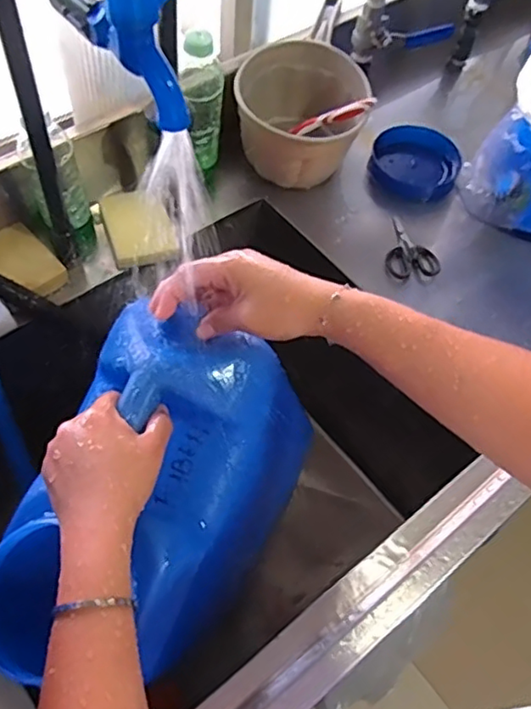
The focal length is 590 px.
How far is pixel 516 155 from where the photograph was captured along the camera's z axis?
71.8 centimetres

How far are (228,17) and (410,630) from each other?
2.932 ft

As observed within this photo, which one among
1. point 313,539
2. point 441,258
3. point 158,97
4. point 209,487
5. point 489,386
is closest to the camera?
point 158,97

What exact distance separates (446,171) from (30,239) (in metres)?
0.559

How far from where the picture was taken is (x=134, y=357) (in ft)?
1.540

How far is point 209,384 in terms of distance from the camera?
471mm

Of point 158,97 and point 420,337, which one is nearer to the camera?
point 158,97

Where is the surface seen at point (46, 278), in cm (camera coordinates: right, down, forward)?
(-24.6, -8.5, 66.1)

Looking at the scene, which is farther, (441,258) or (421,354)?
(441,258)

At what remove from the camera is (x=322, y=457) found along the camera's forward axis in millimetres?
986

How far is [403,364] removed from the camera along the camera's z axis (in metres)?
0.422

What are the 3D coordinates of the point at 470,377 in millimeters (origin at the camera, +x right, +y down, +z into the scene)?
(136, 16, 400)

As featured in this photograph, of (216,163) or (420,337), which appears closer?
(420,337)

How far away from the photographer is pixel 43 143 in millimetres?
576

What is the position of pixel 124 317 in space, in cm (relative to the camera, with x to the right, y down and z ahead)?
(-12.4, -3.2, 51.9)

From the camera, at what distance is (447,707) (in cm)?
126.8

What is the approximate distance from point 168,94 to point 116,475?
0.818ft

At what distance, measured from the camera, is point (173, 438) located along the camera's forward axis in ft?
1.659

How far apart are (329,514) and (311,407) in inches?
7.02

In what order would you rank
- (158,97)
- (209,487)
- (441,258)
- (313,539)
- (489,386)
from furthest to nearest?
(313,539) > (441,258) > (209,487) > (489,386) > (158,97)

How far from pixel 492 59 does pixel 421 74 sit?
0.985 ft

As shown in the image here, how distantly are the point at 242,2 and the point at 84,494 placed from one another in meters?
0.717

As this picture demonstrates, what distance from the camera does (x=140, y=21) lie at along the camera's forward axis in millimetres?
332
